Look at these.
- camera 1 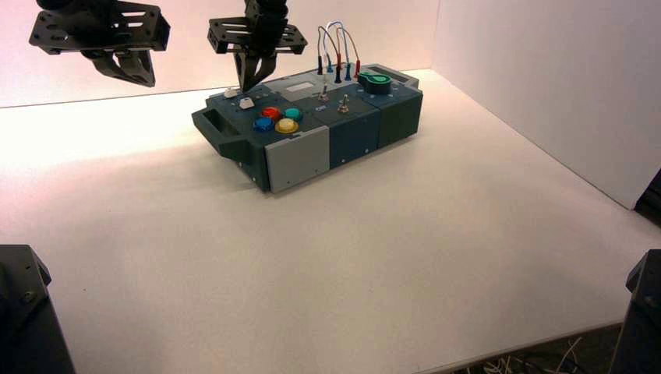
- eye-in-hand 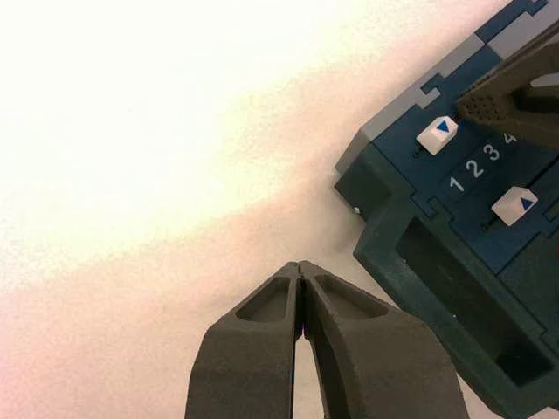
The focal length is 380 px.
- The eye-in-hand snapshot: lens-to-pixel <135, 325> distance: 27.3 cm
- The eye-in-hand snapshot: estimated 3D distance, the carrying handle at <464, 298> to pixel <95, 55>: 32.9 cm
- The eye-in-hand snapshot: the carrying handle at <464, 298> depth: 22.2 cm
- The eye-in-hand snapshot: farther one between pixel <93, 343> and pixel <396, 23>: Pixel <396, 23>
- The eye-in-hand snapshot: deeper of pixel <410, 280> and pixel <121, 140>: Pixel <121, 140>
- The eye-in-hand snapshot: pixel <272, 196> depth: 29.6 cm
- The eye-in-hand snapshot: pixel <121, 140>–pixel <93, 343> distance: 15.5 cm
